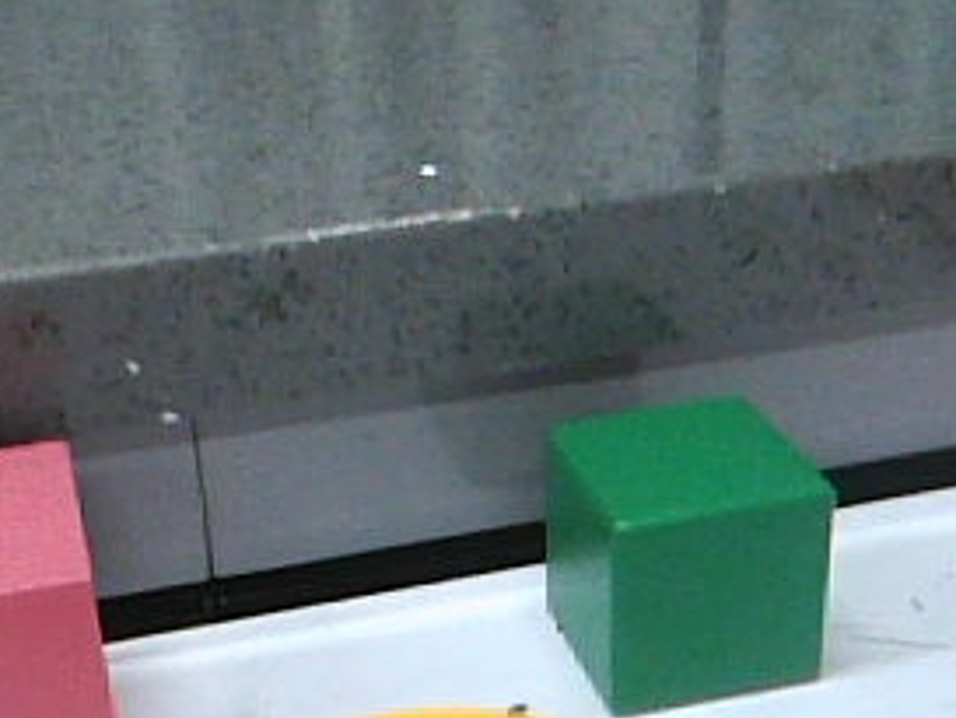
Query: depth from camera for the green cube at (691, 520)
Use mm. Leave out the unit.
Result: 348
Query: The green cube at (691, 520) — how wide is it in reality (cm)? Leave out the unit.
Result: 6
